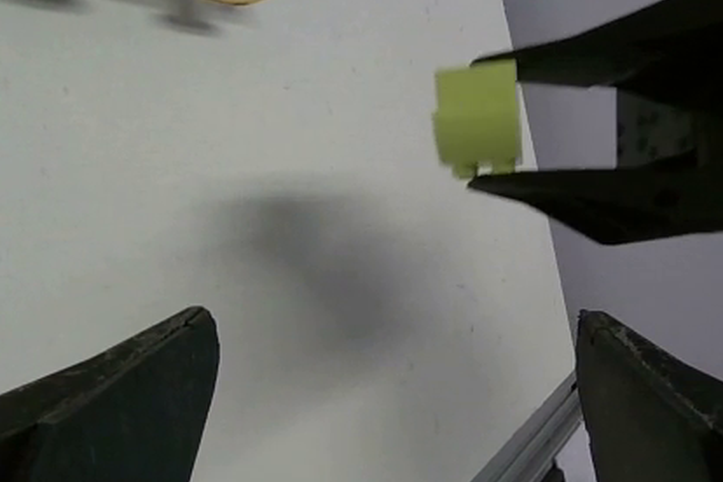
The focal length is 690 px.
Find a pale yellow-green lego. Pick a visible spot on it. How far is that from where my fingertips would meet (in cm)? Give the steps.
Where the fingertips would meet: pixel (393, 324), depth ~ 14.9 cm
Pale yellow-green lego: pixel (475, 117), depth ~ 26.8 cm
Ahead = object depth - fingertip depth = 26.8 - 14.9 = 11.9 cm
Right of the fingertips ~ 2.8 cm
Down from the fingertips ~ -6.7 cm
Total distance = sqrt(ahead**2 + right**2 + down**2) = sqrt(11.9**2 + 2.8**2 + (-6.7)**2) = 13.9 cm
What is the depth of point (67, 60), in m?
0.283
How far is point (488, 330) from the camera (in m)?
0.586
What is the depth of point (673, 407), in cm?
9.1
